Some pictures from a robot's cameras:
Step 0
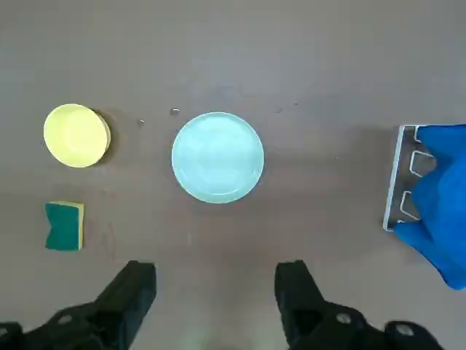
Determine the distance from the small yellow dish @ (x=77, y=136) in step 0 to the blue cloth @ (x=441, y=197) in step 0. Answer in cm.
66.8

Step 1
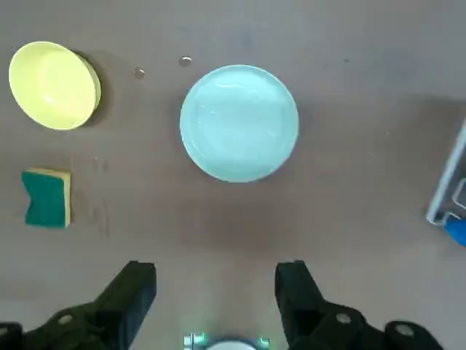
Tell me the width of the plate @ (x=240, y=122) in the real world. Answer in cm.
18.6

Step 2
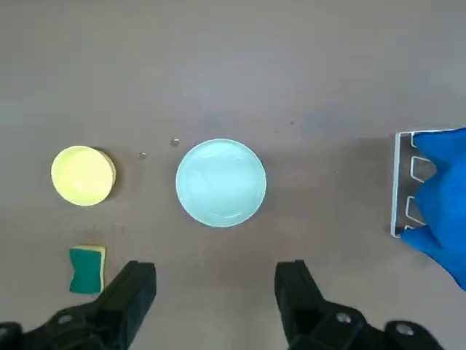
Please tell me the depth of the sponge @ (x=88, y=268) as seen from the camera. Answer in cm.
61.6

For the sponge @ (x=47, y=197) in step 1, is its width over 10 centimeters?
no

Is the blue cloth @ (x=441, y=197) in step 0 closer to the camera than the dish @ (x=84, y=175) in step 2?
yes

